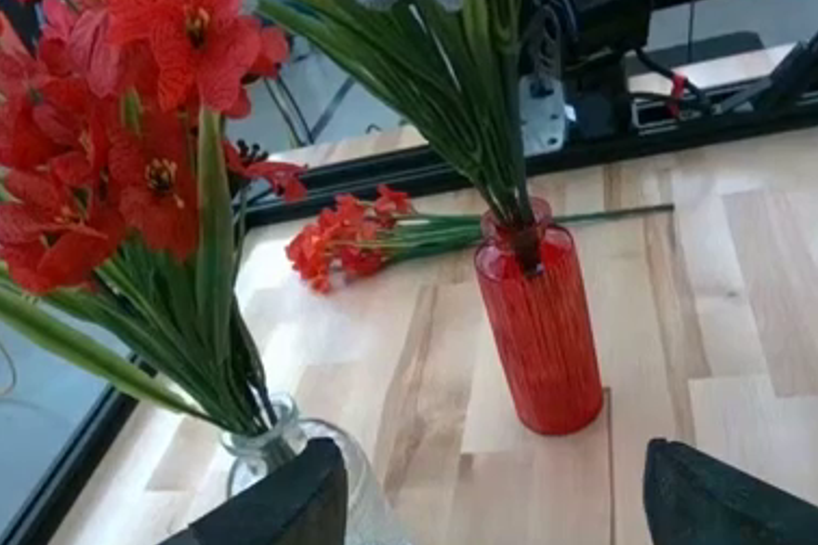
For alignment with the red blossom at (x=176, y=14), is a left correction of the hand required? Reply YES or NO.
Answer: YES
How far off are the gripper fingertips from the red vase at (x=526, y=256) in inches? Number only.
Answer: 9.5
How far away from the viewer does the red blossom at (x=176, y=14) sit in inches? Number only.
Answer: 5.5
